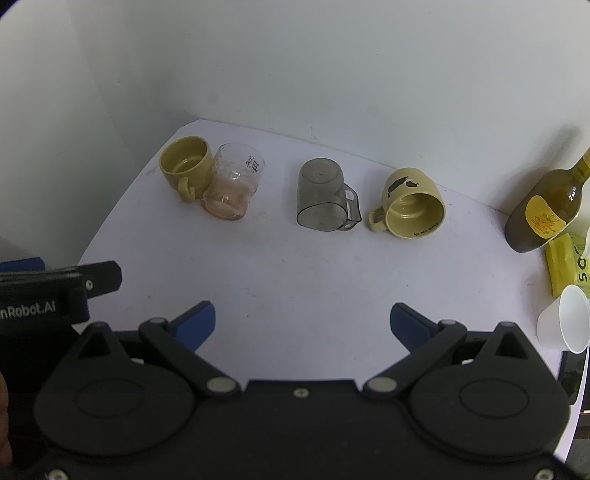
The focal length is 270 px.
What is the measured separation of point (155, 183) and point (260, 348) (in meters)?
0.353

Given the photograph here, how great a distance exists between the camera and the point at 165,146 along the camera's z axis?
1.640 feet

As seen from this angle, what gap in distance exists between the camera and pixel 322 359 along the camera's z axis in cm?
31.2

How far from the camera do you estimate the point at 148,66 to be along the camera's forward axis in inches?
14.57

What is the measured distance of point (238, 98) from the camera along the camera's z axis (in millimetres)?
414

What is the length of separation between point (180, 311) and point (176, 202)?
0.189 metres

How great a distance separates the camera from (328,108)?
384 mm

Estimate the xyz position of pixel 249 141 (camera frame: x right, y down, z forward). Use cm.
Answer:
(-9.9, -20.1, 47.1)

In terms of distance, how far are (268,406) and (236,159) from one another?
0.408m

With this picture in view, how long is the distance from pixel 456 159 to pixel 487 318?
251 millimetres

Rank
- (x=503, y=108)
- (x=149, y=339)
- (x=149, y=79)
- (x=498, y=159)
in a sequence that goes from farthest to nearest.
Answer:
(x=149, y=79) → (x=498, y=159) → (x=503, y=108) → (x=149, y=339)

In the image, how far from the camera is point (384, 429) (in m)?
0.044

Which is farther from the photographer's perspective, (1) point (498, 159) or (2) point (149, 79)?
(2) point (149, 79)

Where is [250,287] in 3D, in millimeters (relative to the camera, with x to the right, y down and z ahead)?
(-69, 48, 355)

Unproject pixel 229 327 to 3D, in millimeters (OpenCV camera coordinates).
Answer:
(-92, 96, 328)

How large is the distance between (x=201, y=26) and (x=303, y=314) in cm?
45.4

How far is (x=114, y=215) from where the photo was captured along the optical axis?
0.414 metres

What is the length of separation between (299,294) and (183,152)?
294mm

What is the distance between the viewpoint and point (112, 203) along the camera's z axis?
2.566 ft

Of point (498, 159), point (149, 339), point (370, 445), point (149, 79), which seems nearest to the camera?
point (370, 445)

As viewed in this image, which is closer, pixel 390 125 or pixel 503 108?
pixel 503 108

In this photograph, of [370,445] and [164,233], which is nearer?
[370,445]

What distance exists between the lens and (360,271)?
1.206ft
